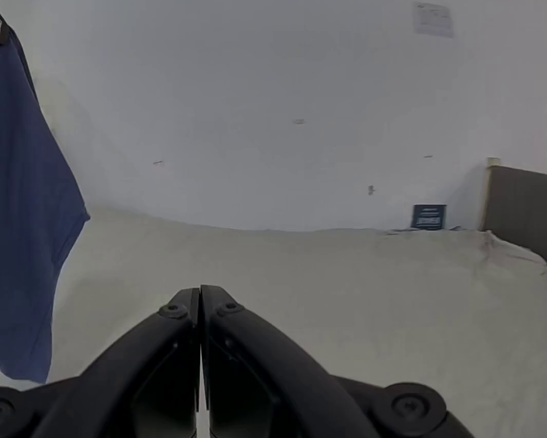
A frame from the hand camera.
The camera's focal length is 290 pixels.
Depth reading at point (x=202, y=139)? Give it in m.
1.212m

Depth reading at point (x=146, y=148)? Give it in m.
1.228m

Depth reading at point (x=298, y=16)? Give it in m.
1.060m

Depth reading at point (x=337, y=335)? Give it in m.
0.579m

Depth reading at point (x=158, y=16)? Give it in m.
1.056m

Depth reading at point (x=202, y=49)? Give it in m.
1.104m

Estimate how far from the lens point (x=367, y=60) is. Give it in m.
1.108m

